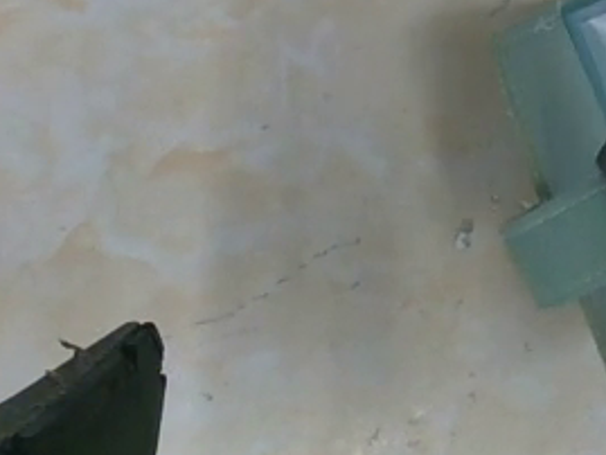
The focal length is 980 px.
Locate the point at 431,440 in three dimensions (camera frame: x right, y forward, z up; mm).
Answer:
(37, 275, -60)

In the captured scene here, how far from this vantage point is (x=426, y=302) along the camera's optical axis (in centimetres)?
27.2

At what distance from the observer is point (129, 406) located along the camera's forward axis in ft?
0.43

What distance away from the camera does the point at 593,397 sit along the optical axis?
28.9 cm

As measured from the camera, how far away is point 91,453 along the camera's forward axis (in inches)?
4.55

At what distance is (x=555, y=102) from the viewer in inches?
10.57

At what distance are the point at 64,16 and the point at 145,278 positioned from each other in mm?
67

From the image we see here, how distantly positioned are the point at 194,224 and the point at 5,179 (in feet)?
0.15

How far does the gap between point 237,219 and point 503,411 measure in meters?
0.10

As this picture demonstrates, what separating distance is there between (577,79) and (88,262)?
0.459 ft

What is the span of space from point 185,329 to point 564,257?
9.9 centimetres

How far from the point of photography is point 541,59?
270 millimetres

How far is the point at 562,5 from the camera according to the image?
277 mm

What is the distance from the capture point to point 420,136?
0.27 m

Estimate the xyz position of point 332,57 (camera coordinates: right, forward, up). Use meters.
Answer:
(0.008, 0.259, 0.045)

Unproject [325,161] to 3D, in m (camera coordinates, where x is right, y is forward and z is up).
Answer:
(0.007, 0.261, 0.018)

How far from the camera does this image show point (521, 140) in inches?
10.88
